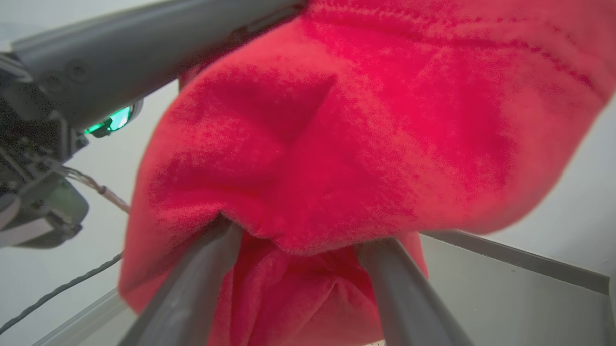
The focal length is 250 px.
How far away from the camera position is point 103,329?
1.772 feet

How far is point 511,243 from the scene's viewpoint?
20.85 inches

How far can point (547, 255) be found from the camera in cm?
49.1

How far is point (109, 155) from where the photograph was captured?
59.4 centimetres

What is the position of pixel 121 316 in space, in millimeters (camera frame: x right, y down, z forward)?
(-470, 361, 571)

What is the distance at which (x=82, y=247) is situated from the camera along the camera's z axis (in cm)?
57.1

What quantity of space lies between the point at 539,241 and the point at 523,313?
0.501 ft

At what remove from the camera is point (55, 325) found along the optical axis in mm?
530

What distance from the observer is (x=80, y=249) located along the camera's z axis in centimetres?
56.9

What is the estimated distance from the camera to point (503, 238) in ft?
1.760

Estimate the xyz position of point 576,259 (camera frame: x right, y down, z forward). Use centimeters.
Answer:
(54.6, 17.5, 45.7)

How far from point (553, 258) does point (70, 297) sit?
112.1cm

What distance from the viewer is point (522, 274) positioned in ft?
1.752

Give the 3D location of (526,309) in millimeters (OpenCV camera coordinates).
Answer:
(455, 283, 469)
